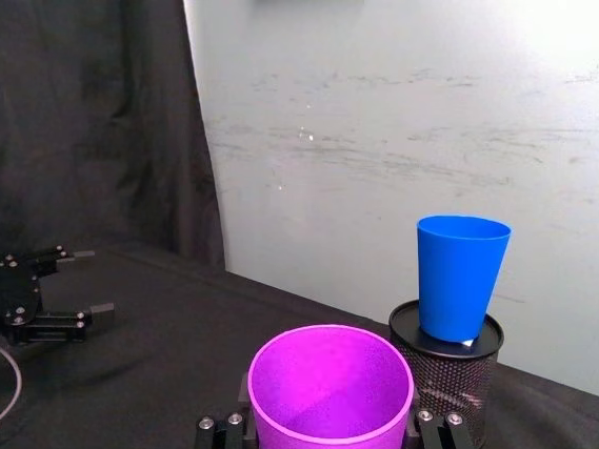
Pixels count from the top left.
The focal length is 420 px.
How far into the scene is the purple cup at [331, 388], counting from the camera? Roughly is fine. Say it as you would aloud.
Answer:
seventeen centimetres
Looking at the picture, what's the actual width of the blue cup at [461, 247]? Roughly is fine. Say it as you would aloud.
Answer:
five centimetres
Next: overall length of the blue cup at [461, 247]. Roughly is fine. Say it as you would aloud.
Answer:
ten centimetres
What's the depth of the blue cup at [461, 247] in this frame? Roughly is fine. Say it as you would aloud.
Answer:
twenty-seven centimetres
